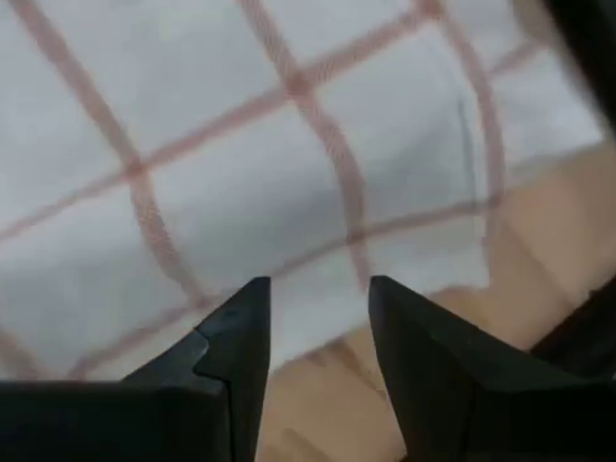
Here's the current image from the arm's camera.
Given the surface at (244, 374) and the checked cloth located at (194, 153), the farther one from the lens is the checked cloth located at (194, 153).
Given the surface at (99, 158) and the surface at (503, 315), the farther one from the lens is the surface at (503, 315).
Given the surface at (440, 136) and the surface at (456, 429), the farther one from the lens is the surface at (440, 136).
Given the surface at (348, 103) and the surface at (540, 150), the farther one from the lens is the surface at (540, 150).
